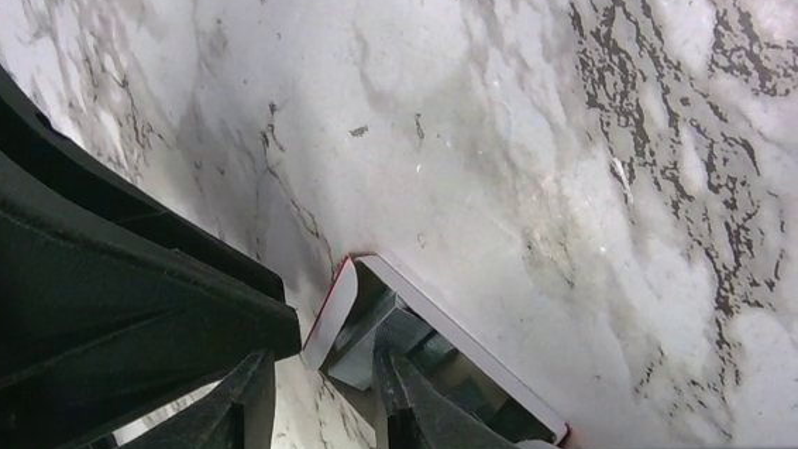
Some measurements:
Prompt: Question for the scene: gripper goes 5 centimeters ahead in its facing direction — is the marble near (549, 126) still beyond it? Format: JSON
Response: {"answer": false}

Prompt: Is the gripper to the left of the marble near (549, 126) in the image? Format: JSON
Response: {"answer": true}

